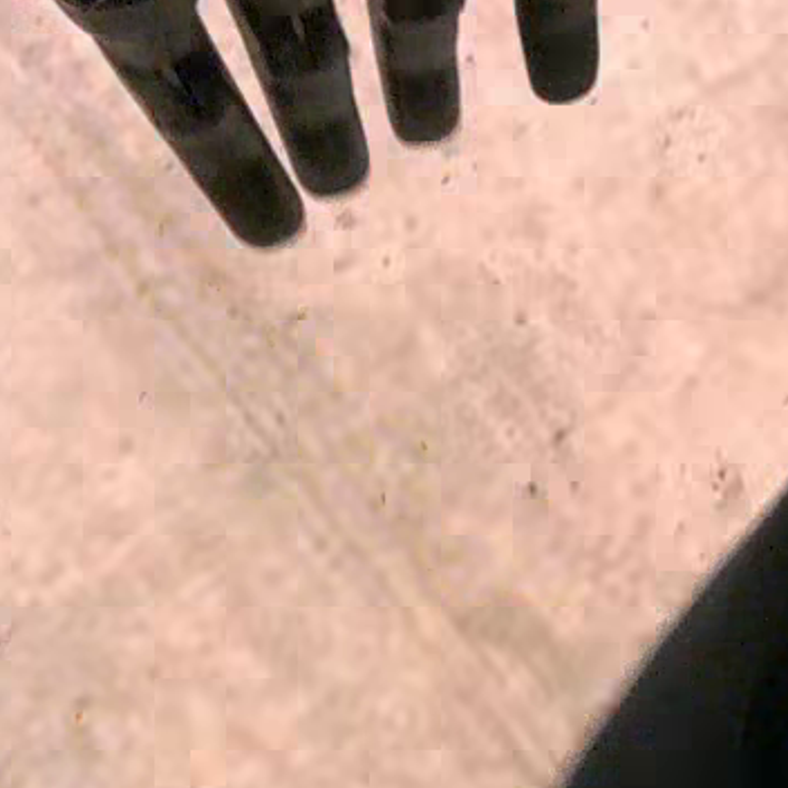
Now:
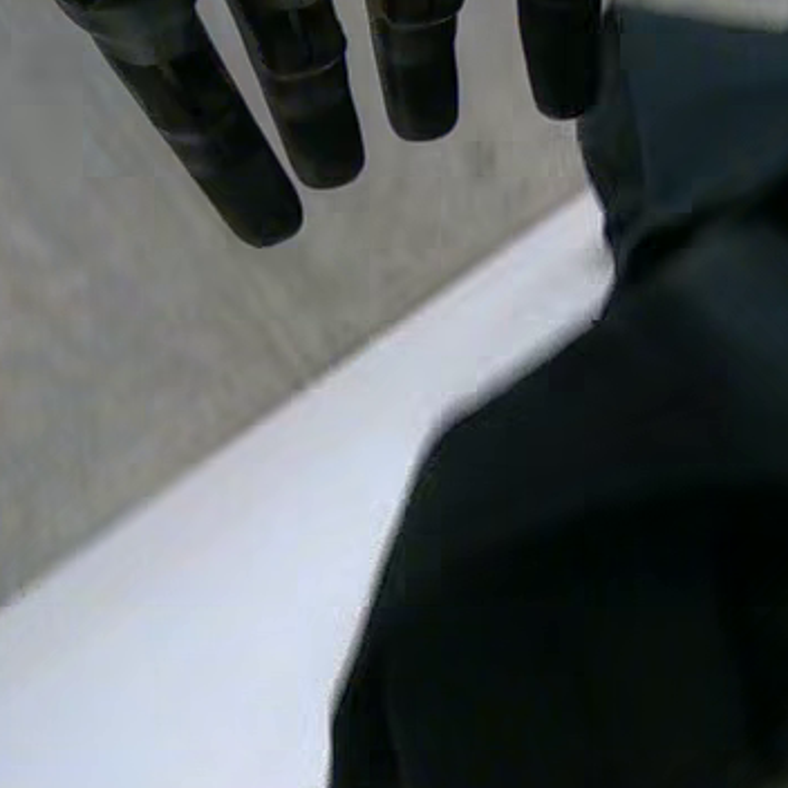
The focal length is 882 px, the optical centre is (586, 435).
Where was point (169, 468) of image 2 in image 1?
out of view
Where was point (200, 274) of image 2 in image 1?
[430, 673]
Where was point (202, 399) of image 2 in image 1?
out of view
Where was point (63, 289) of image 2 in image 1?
[281, 717]
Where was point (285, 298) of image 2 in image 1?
[526, 687]
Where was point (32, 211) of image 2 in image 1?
[249, 630]
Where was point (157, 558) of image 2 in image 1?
out of view
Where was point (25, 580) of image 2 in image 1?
out of view
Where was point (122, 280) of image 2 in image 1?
[344, 695]
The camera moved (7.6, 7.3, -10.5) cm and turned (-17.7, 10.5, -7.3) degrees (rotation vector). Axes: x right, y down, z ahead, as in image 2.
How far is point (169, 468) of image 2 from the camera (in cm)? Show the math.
Match in image 1: out of view, so can't triangulate
Depth ~ 60.7 cm
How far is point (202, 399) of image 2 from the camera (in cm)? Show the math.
Match in image 1: out of view, so can't triangulate
Depth ~ 61.4 cm
